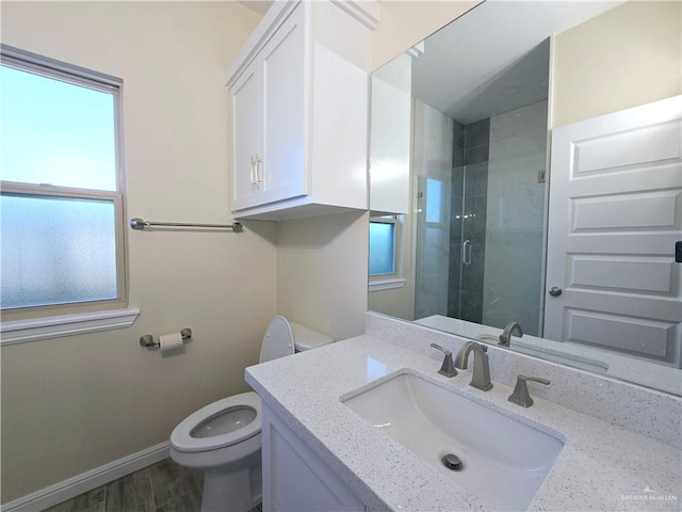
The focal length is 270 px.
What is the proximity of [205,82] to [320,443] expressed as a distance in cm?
192

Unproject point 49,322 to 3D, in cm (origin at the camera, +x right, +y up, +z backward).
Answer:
(-135, -31, -126)

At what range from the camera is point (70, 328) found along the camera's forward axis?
4.29 feet

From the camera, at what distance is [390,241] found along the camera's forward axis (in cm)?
128

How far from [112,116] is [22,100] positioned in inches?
12.6

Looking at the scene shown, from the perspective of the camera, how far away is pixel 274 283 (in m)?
1.97

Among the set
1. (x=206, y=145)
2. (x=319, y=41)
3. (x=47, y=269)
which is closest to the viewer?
(x=319, y=41)

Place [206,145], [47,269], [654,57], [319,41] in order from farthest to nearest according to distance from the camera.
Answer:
[206,145]
[47,269]
[319,41]
[654,57]

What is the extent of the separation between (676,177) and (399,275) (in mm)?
860

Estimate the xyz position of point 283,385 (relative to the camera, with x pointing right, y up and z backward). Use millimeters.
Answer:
(-166, -376, -791)

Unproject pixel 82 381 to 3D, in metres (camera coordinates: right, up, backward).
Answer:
(-1.29, -0.62, -1.35)

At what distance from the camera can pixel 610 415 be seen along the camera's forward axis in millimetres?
631

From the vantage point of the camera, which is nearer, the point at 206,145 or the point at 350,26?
the point at 350,26

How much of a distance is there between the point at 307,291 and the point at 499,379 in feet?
3.59

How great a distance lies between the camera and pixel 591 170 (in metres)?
0.71

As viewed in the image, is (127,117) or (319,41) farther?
(127,117)

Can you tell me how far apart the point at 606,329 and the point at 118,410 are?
2114 mm

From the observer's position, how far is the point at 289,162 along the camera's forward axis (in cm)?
112

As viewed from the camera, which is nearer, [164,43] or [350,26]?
[350,26]

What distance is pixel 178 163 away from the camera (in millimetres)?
1549

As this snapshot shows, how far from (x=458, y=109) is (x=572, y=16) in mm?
377

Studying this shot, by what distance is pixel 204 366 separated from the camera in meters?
1.70

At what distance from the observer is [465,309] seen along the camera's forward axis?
3.34ft
